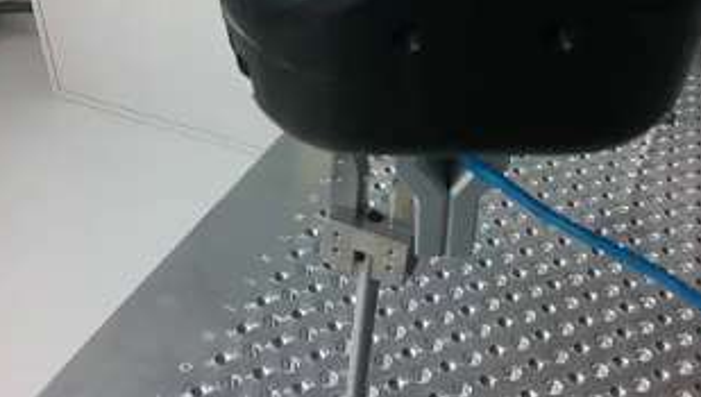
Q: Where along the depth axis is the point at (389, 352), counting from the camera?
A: 34.1 cm.
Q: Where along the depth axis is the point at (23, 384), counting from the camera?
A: 112.2 cm.
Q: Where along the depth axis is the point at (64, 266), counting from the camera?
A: 131.7 cm.
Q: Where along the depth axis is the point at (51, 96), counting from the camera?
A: 174.7 cm.
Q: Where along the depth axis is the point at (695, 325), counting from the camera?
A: 36.6 cm.
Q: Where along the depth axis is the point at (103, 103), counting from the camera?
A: 170.9 cm.
